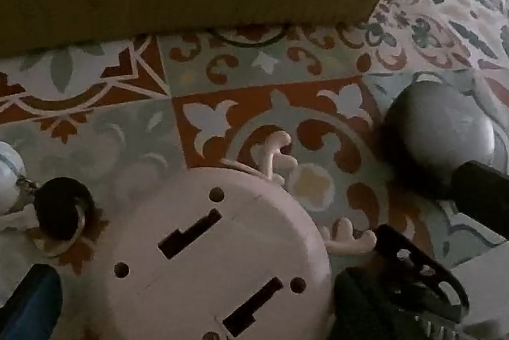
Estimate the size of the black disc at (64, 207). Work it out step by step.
Real span ≈ 2.1 cm
Opposite edges: (55, 178), (73, 236)
Span in the image = √((73 - 55)² + (236 - 178)²) = 61 px
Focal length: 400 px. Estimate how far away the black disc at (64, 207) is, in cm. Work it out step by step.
Depth = focal length · real span / span in the image = 400 · 2.1 / 61 = 13.8 cm
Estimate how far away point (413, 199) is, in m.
0.154
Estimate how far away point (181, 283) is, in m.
0.100
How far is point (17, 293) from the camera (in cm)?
9.3
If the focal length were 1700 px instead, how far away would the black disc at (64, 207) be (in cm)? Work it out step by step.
Depth = focal length · real span / span in the image = 1700 · 2.1 / 61 = 58.5 cm
